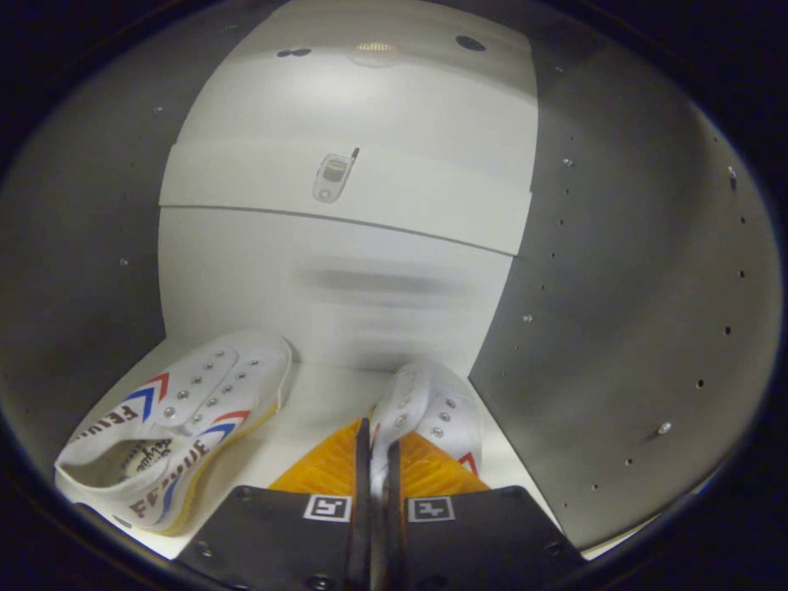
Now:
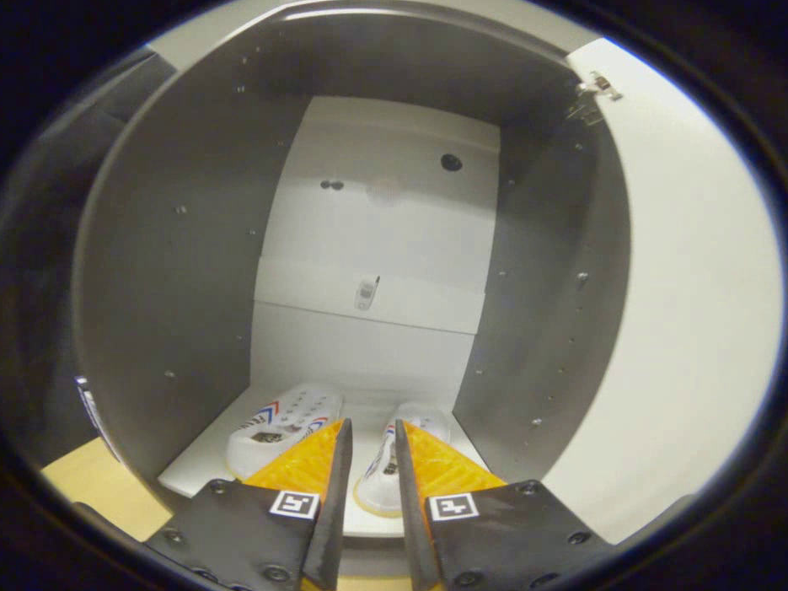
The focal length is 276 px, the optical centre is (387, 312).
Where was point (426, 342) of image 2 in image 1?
[433, 264]
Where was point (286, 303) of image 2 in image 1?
[203, 202]
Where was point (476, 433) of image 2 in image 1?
[514, 424]
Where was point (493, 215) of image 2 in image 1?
[534, 101]
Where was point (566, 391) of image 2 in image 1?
[726, 371]
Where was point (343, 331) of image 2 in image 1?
[291, 243]
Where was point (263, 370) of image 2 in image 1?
[179, 314]
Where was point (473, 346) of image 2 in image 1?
[507, 277]
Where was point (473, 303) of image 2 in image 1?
[510, 208]
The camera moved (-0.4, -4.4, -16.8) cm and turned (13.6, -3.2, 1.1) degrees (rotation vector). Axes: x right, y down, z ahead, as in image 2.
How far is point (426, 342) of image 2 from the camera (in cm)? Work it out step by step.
Same point in image 1: (433, 264)
Lens distortion: too large to triangulate
Estimated depth ≈ 40.5 cm
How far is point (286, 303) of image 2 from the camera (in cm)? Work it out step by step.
Same point in image 1: (203, 202)
Lens distortion: too large to triangulate
Estimated depth ≈ 38.1 cm
